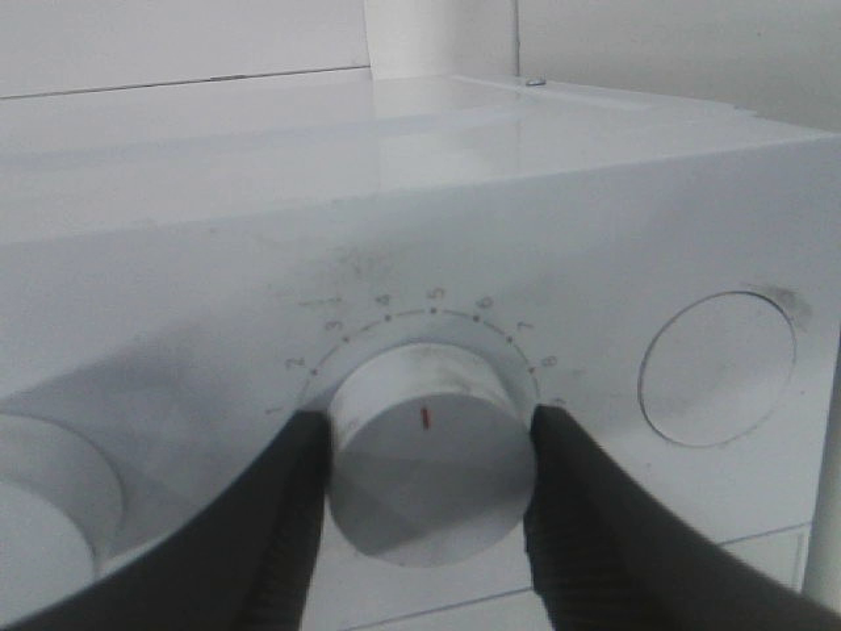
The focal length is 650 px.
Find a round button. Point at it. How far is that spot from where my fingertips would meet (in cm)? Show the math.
Where the fingertips would meet: pixel (421, 461), depth ≈ 12.0 cm
Round button: pixel (716, 370), depth ≈ 13.6 cm
Ahead = object depth - fingertip depth = 13.6 - 12.0 = 1.6 cm
Right of the fingertips ≈ 6.1 cm
Down from the fingertips ≈ -1.5 cm
Straight-line distance = sqrt(ahead^2 + right^2 + down^2) = sqrt(1.6^2 + 6.1^2 + (-1.5)^2) = 6.5 cm
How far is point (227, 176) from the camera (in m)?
0.138
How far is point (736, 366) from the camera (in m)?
0.137
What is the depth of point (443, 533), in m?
0.114
